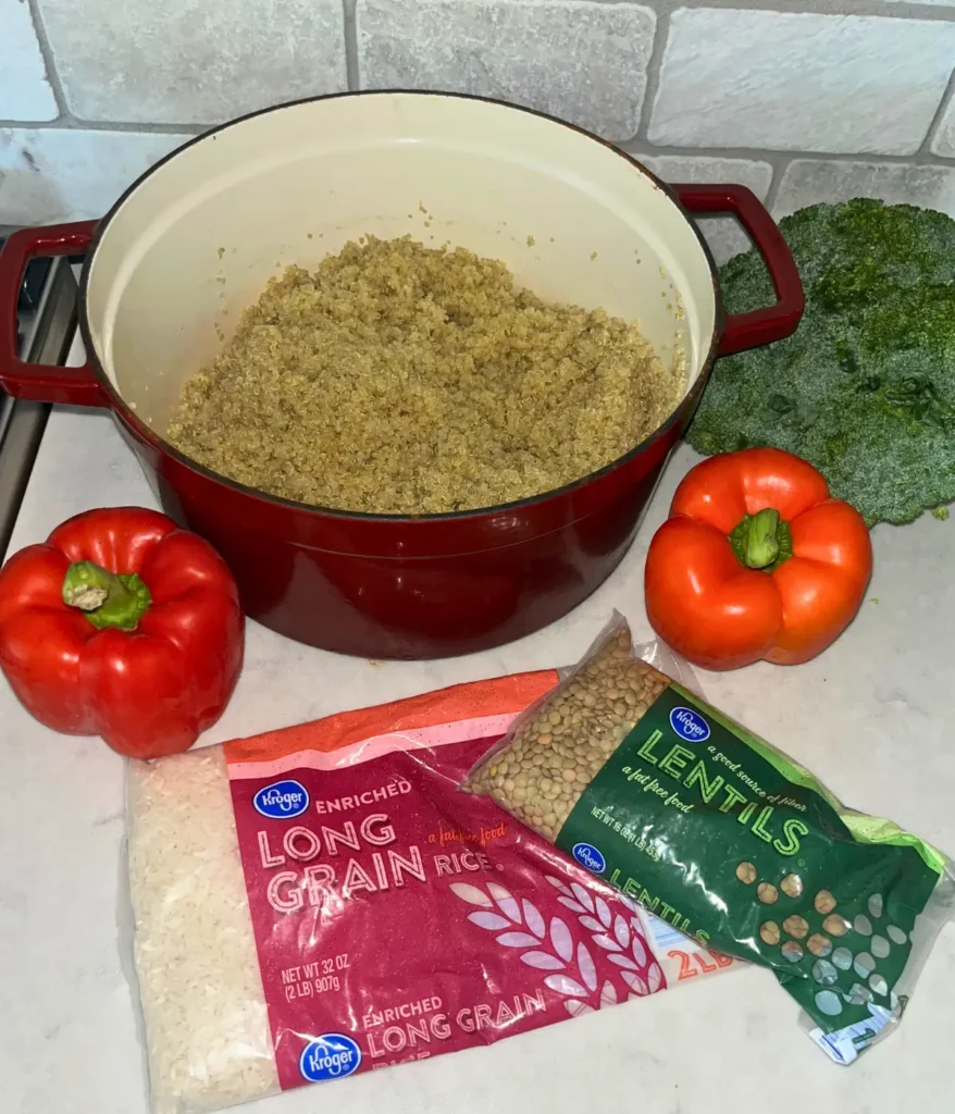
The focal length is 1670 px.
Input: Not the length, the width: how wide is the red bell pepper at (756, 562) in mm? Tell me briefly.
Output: About 88 mm across.
